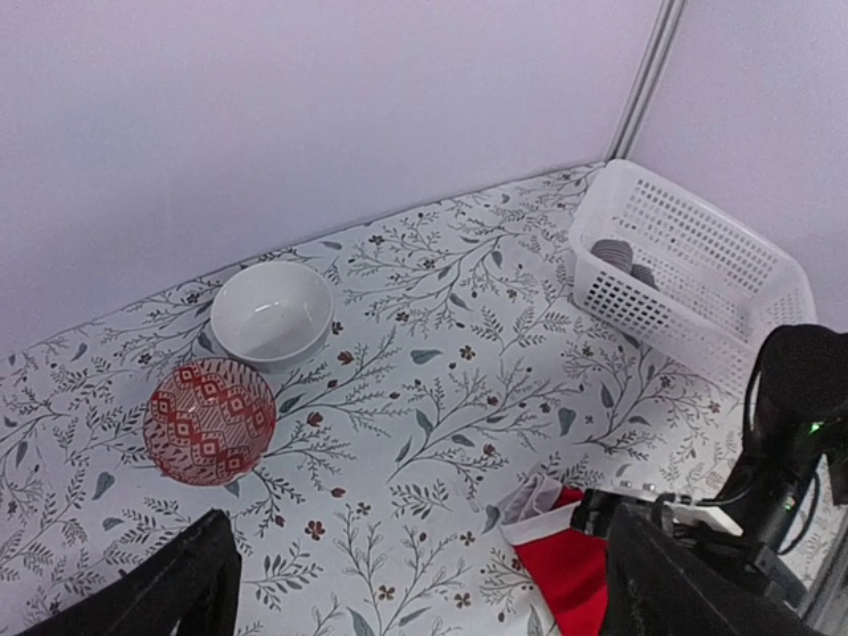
- Could you check whether the gripper is right or left of the red cloth @ 566,562 in this image?
= left
- Measured directly from the gripper's fingertips, is the flower-printed table cover @ 460,376 at most 0.3 metres away? Yes or no?
= No
- On screen, is the flower-printed table cover @ 460,376 positioned down or up compared with the red cloth @ 566,562?
= up
- Would a 0.08 metres advance of the gripper leave its fingertips short of the spot where they're even with the red cloth @ 566,562? Yes or no?
= Yes
